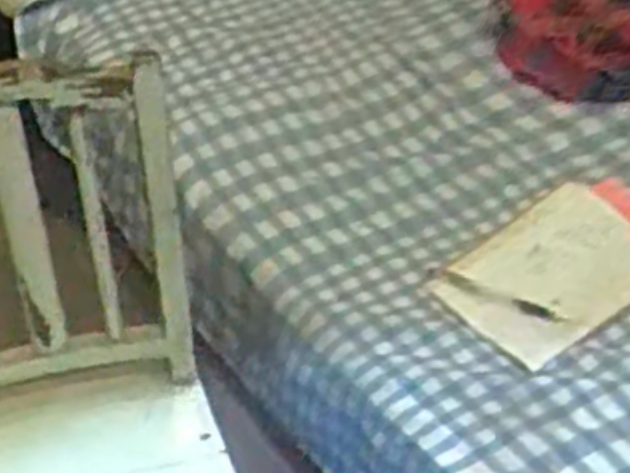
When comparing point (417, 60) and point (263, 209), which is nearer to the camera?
point (263, 209)

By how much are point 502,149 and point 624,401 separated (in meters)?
0.381

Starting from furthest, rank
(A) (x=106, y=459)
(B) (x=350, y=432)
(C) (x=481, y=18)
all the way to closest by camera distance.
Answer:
(C) (x=481, y=18), (B) (x=350, y=432), (A) (x=106, y=459)

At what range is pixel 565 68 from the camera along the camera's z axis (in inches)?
55.31

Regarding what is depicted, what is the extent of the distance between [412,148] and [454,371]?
0.352 meters

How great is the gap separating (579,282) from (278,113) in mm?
452

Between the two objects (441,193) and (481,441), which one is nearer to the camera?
(481,441)

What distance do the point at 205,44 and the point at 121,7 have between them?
140mm

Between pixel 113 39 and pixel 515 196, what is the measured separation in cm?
63.9

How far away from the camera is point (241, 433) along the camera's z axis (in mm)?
1367

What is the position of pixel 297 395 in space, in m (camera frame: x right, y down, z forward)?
(-0.021, 0.191, 1.231)

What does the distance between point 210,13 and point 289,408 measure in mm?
582

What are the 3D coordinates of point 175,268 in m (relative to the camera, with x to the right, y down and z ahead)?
(-0.142, 0.033, 1.041)

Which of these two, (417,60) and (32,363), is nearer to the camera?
(32,363)

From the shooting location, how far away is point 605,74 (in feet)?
4.621

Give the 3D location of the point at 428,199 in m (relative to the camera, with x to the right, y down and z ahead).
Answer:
(0.136, -0.044, 1.231)

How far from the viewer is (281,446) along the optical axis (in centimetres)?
133.2

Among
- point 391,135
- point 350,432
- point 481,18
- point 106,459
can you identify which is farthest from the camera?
point 481,18

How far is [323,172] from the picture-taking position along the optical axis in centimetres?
124.6

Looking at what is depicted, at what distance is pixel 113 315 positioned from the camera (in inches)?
40.71

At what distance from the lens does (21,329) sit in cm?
102.2

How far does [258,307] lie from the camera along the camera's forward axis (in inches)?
47.64

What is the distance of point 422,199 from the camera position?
4.033 feet
